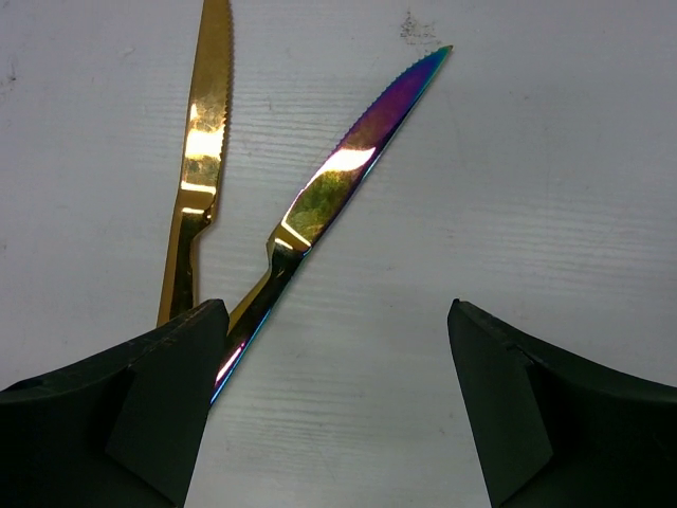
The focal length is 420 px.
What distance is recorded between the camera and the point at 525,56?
6.96 inches

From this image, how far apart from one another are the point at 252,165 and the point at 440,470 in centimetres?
16.2

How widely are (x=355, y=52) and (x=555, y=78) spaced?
0.283 feet

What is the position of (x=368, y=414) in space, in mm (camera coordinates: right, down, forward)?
(15, 74, 189)

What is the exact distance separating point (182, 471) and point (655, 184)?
206 mm

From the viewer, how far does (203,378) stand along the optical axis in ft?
0.42

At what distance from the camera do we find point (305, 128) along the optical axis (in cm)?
18.6

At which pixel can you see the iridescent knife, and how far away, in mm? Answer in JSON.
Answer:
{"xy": [339, 175], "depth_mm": 185}

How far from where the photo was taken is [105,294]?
7.77 inches

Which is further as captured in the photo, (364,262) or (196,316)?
(364,262)

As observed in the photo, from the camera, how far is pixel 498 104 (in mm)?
178

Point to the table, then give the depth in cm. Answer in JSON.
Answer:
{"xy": [550, 159], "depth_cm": 17.7}

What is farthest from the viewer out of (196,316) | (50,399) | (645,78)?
(645,78)

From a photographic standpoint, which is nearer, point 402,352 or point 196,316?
point 196,316

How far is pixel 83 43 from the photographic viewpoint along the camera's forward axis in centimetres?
19.4

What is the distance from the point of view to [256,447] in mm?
194

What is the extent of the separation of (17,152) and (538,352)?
0.774 ft

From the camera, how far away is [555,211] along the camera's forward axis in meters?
0.18

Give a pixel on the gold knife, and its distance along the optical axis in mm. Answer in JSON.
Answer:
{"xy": [196, 159], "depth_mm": 190}

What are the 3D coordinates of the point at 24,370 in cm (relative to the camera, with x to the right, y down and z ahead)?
(-15.2, 5.8, 20.3)
